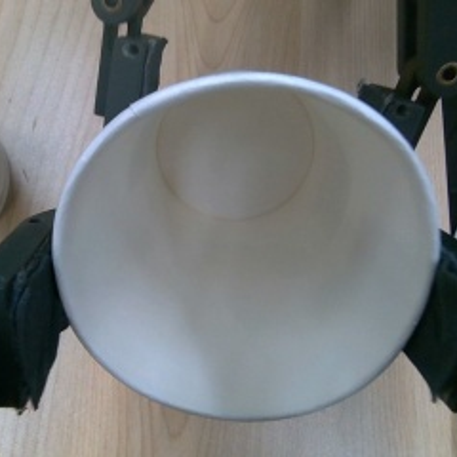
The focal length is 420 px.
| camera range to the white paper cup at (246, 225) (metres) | 0.150 |
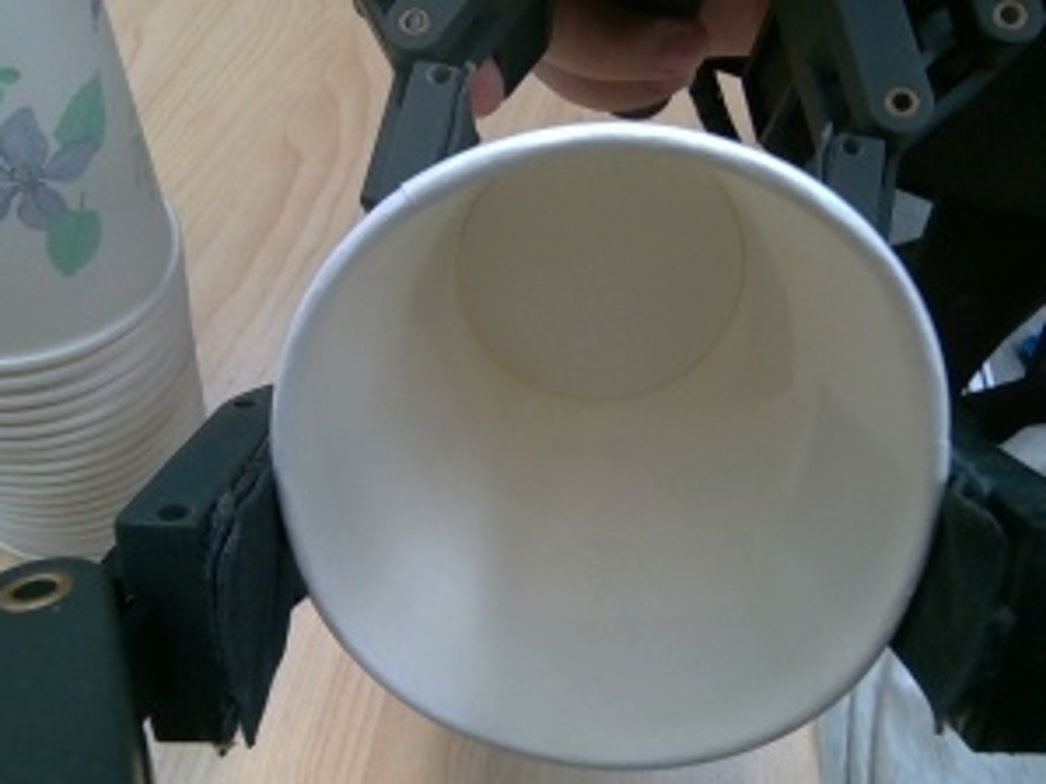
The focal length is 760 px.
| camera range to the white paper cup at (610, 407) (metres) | 0.151 |
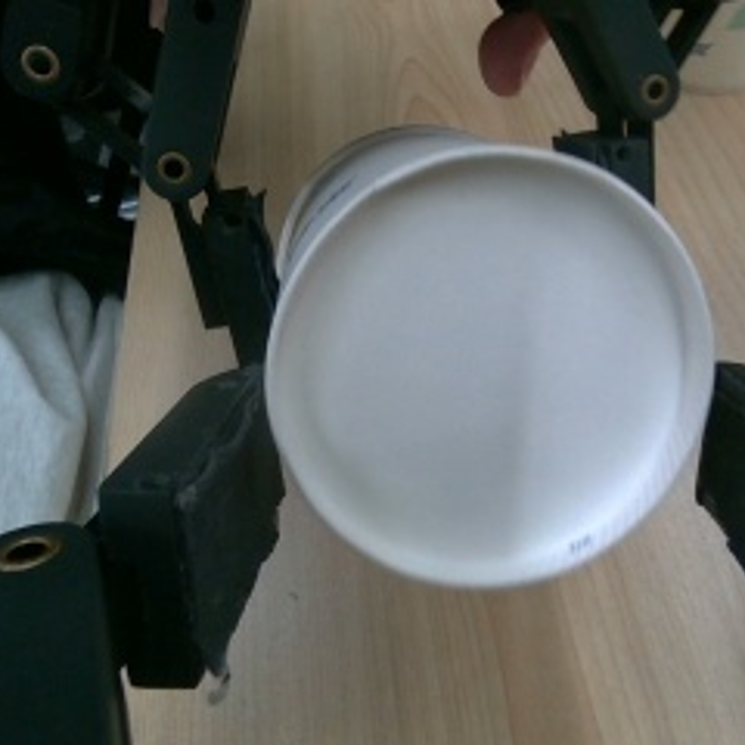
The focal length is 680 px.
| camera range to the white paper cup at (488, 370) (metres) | 0.084 |
